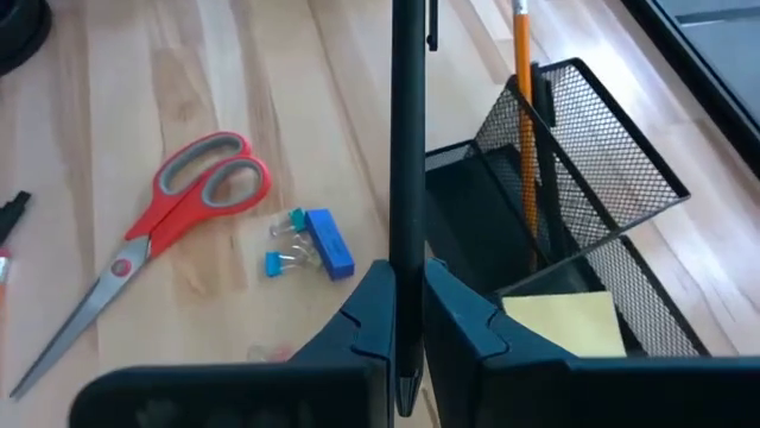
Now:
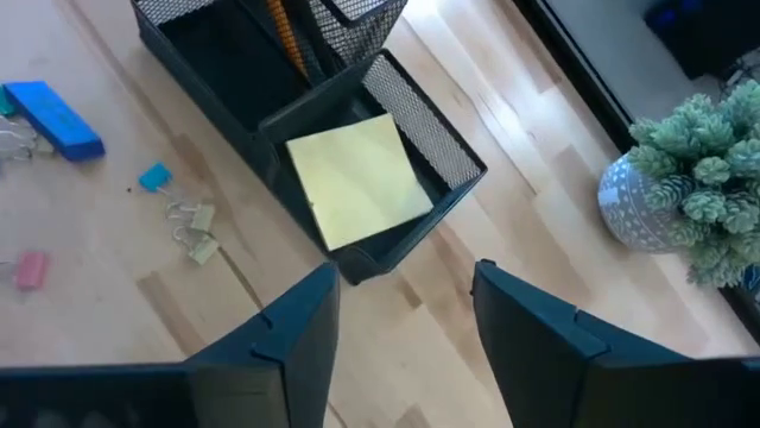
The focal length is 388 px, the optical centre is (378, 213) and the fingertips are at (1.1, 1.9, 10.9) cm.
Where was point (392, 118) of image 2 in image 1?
[611, 297]
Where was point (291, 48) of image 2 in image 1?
[531, 219]
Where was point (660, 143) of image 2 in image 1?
out of view
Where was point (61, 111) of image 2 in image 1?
[335, 237]
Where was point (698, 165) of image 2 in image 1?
out of view
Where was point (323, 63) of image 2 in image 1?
[552, 235]
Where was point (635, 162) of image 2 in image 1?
out of view
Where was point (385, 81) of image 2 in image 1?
[614, 262]
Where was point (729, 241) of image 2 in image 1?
out of view
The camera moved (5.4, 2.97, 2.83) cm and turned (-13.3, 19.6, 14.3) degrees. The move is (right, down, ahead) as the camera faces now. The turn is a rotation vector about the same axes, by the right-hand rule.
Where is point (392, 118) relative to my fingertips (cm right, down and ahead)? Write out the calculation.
Match in image 1: (611, 297)
Lens distortion: small
Without the rotation = (611, 297) rotated by (13.3, -19.6, -14.3) degrees = (457, 164)
Shift in x = 457 − 392 = 65 px
Pixels from centre = 457 − 378 = 79 px
Depth = (focal length × move right − pixels from centre × move ahead) ÷ shift = (388 × 5.4 − 79 × 2.83) ÷ 65 = (2095.2 − 223.57) ÷ 65 = 1871.63 ÷ 65 = 28.8 cm
Right of the camera = (x − centre x) × depth ÷ focal length = (392 − 378) × 28.8 ÷ 388 = 1.0 cm
Down from the camera = (y − centre y) × depth ÷ focal length = (118 − 213) × 28.8 ÷ 388 = -7.1 cm
From the fingertips = (right, down, depth) − fingertips = (1.0, -7.1, 28.8) − (1.1, 1.9, 10.9) = (-0.1, -9.0, 17.9) cm
Is that point where the fingertips would close? no
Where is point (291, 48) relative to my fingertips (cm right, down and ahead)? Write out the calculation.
Match in image 1: (531, 219)
Lens distortion: small
Without the rotation = (531, 219) rotated by (13.3, -19.6, -14.3) degrees = (380, 110)
Shift in x = 380 − 291 = 89 px
Pixels from centre = 380 − 378 = 2 px
Depth = (focal length × move right − pixels from centre × move ahead) ÷ shift = (388 × 5.4 − 2 × 2.83) ÷ 89 = (2095.2 − 5.66) ÷ 89 = 2089.54 ÷ 89 = 23.5 cm
Right of the camera = (x − centre x) × depth ÷ focal length = (291 − 378) × 23.5 ÷ 388 = -5.3 cm
Down from the camera = (y − centre y) × depth ÷ focal length = (48 − 213) × 23.5 ÷ 388 = -10.0 cm
From the fingertips = (right, down, depth) − fingertips = (-5.3, -10.0, 23.5) − (1.1, 1.9, 10.9) = (-6.4, -11.9, 12.6) cm
Is that point where the fingertips would close? no
